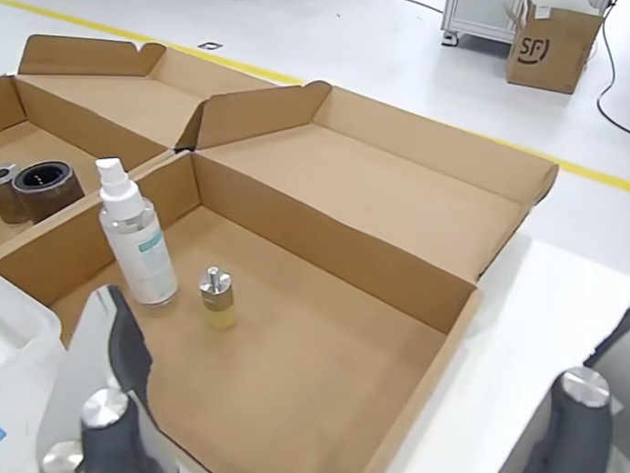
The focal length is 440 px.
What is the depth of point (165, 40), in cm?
239.6
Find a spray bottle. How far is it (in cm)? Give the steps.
Position in the image: (135, 243)
Endpoints: (107, 240), (158, 222)
Size in pixels = √((158 − 107)² + (240 − 222)²) = 54 px
Physical size ≈ 4.0 cm
Distance from the camera = focal length × physical size ÷ size in pixels = 440 × 4.0 ÷ 54 = 32.6 cm
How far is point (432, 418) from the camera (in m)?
0.33
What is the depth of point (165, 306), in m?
0.38
